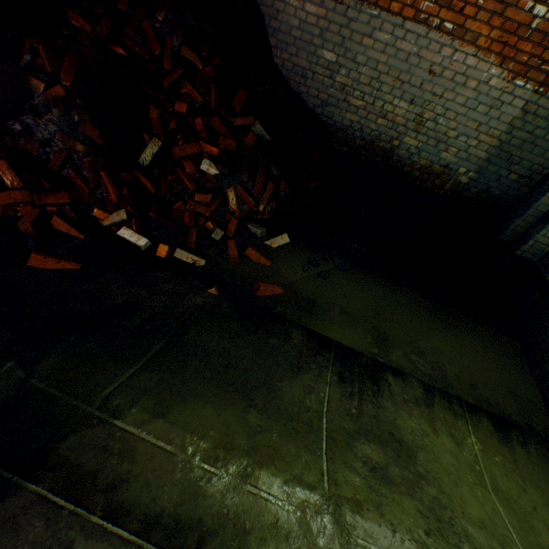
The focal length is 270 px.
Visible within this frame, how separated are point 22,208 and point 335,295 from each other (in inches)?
125

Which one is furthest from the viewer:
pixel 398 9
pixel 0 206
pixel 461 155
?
pixel 461 155

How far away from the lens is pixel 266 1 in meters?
3.59

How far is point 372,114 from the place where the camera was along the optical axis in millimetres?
3992

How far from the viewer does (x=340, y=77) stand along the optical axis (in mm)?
3846

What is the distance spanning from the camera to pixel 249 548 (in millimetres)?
1183

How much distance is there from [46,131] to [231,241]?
6.40ft

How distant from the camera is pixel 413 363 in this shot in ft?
9.08

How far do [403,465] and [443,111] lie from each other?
421 centimetres

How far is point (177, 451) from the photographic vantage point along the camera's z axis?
1.35m

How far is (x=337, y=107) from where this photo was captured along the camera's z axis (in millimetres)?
4078

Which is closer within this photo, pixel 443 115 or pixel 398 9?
pixel 398 9

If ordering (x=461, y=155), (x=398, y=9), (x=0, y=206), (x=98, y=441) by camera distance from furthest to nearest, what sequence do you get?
(x=461, y=155) > (x=398, y=9) > (x=0, y=206) > (x=98, y=441)

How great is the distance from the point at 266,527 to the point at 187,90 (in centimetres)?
383

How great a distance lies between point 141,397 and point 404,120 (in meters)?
4.56

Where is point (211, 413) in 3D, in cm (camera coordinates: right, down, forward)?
(-36, 81, 159)

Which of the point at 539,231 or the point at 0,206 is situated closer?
the point at 0,206

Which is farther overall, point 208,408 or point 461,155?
point 461,155

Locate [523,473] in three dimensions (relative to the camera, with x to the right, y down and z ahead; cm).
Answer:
(192, 153, 212)

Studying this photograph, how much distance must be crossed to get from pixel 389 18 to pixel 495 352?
420 cm

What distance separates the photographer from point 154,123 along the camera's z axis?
304 centimetres

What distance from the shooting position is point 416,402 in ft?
7.55

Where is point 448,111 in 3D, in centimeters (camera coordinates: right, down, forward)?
(234, -220, 370)
